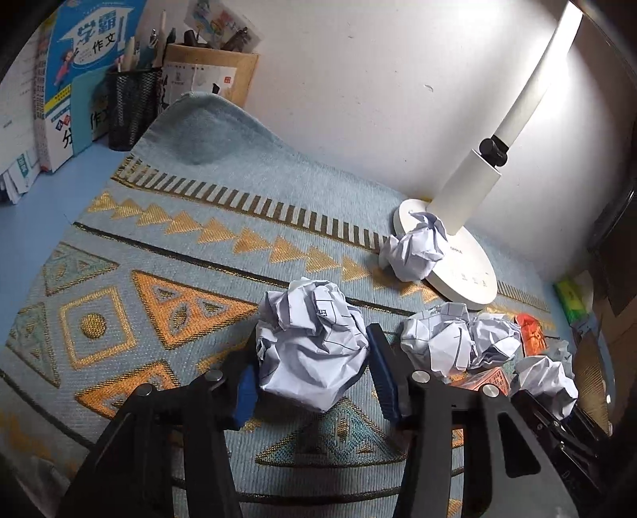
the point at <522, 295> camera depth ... 29.3 centimetres
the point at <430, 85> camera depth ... 20.0 centimetres
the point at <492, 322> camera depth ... 15.4 centimetres
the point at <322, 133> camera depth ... 25.5 centimetres
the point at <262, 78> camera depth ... 20.6 centimetres
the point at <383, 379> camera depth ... 8.2 centimetres
